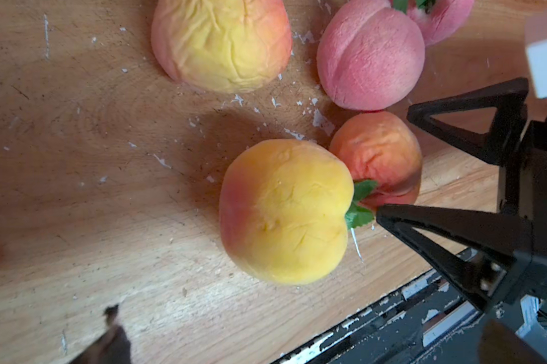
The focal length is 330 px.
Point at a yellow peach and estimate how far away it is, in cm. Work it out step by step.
Pixel: (286, 183)
Opposite edges: (219, 203), (344, 218)
Span in the image = √((344 − 219)² + (218 − 203)²) = 126 px
Real span ≈ 6.7 cm
Distance from the camera = focal length × real span / span in the image = 330 × 6.7 / 126 = 17.5 cm
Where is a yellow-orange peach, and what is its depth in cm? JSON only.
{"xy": [376, 146], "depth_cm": 21.0}
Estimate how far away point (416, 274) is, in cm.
30.4
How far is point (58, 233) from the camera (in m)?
0.170
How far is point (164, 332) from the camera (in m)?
0.193
